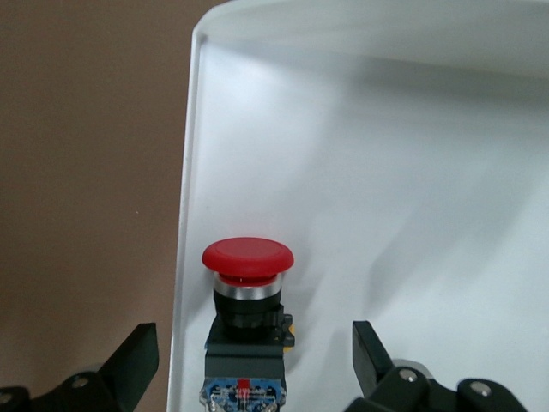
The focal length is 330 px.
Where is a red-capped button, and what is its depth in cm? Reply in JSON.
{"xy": [246, 261], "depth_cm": 13.9}
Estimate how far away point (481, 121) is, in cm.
16.7
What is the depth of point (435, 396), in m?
0.099
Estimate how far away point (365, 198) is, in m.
0.167
